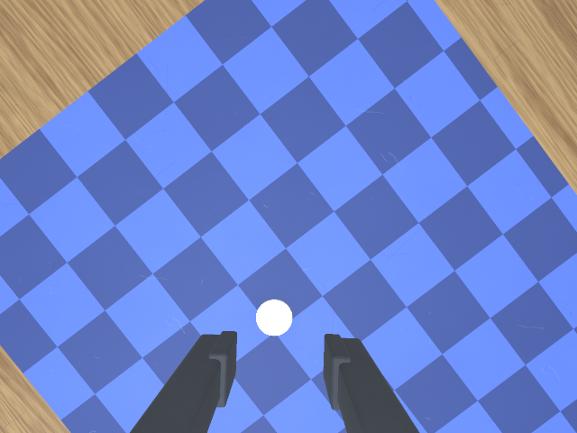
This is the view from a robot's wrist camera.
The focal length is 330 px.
Q: Measure how far pixel x=477, y=119 and the coin at pixel x=274, y=317 are from each other. Give it in cm. Leave out the unit.
A: 17.4
Q: If I drew a straight line from pixel x=62, y=1 to pixel x=349, y=155, how long would it be (cm)? Leave out the unit.
A: 19.7
Q: So how far away from us is the coin at pixel x=274, y=317 in this picture (cm)? Leave out the unit.
A: 20.3
Q: Estimate the distance from the camera to pixel x=517, y=266. Give it in cm. Leave out the unit.
A: 20.6
Q: What's the distance from my viewpoint to pixel x=96, y=364 (cm)? Leave out the unit.
A: 20.6
Q: What distance is there between pixel x=96, y=364 and pixel x=422, y=233 (cm)? Leave out the unit.
A: 21.9
